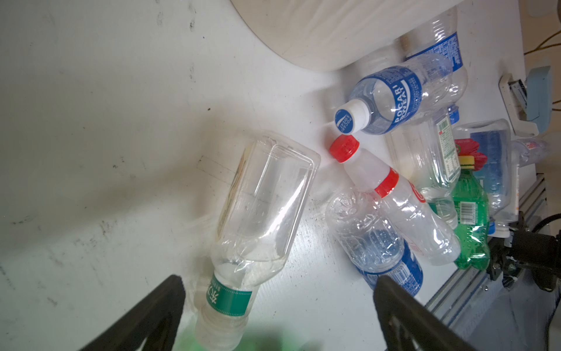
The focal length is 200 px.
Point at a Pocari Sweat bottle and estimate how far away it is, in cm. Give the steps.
Position in the image: (408, 88)
Opposite edges: (383, 69), (405, 121)
Span in pixels = sqrt((405 - 383)**2 + (121 - 69)**2) = 56 px
Real span ~ 5.6 cm
Depth = focal length * real span / span in pixels = 200 * 5.6 / 56 = 20.0 cm
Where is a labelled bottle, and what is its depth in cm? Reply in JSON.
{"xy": [427, 233], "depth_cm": 23.0}
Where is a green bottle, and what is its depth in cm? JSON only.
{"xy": [470, 198], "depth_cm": 28.8}
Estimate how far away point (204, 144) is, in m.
0.175
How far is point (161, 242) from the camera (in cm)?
16.2
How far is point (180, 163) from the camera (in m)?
0.167
